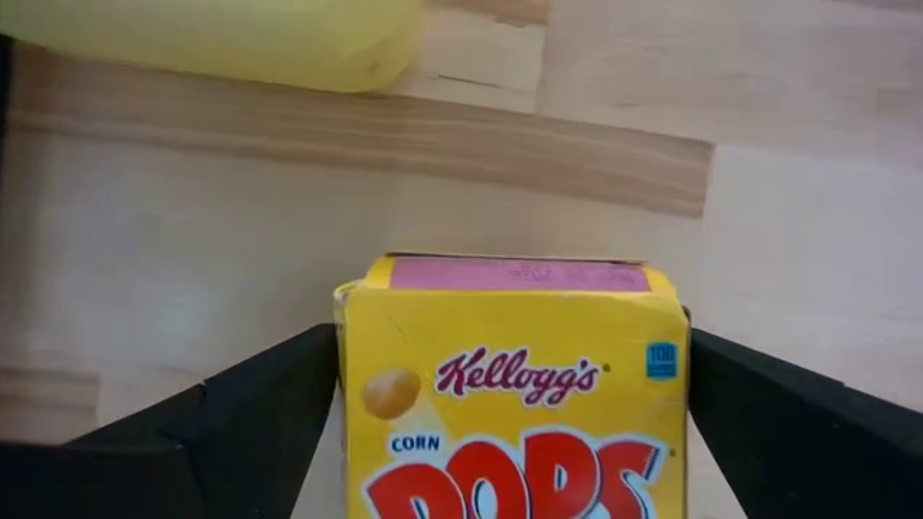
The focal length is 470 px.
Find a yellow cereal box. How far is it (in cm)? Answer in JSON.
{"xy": [514, 359], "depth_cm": 9.4}
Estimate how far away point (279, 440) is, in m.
0.08
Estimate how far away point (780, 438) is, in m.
0.08
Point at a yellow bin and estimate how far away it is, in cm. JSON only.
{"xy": [335, 45], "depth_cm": 13.1}
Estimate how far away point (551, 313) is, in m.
0.09
